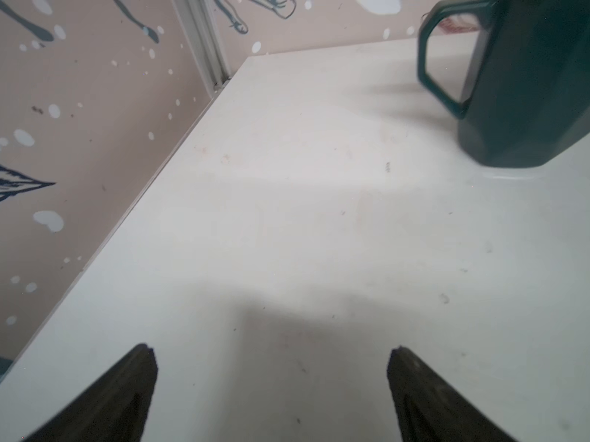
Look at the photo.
Q: how far is point column 91, row 174 from the dark mug at column 537, row 84 in real life
Measure in centimetres.
A: 38.4 centimeters
Q: Compare the depth of point column 54, row 110 and the dark mug at column 537, row 84. Which is farther?
A: point column 54, row 110
Q: What's the spatial distance between point column 382, row 403 and point column 546, row 238? Measure in centimetres.
A: 13.8 centimeters
